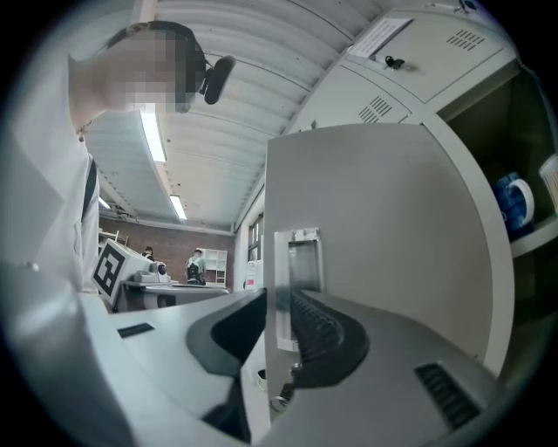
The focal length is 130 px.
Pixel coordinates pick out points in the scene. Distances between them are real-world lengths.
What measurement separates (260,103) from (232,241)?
13.191 ft

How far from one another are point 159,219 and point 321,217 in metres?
5.325

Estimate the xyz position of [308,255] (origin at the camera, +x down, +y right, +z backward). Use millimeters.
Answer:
(28, 25, -115)

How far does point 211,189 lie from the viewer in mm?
2633

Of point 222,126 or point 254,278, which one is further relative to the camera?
point 222,126

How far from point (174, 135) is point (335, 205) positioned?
7.770ft

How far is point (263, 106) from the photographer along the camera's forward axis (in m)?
1.227

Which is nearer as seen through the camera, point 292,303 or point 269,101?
point 292,303

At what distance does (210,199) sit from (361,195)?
3.414 m

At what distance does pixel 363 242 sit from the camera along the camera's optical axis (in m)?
0.106

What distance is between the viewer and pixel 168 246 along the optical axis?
3525 millimetres

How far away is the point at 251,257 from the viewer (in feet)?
11.611

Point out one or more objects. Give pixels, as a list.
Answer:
- tall beige sheet-metal locker door [384,217]

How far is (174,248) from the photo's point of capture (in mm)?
3592

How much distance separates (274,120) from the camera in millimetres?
1402

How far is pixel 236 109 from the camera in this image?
1229mm

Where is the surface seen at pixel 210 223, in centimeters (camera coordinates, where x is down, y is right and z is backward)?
(-2.6, -246.6, -428.6)

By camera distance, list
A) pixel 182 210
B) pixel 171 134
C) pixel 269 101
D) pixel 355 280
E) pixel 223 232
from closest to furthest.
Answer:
pixel 355 280 → pixel 269 101 → pixel 171 134 → pixel 182 210 → pixel 223 232
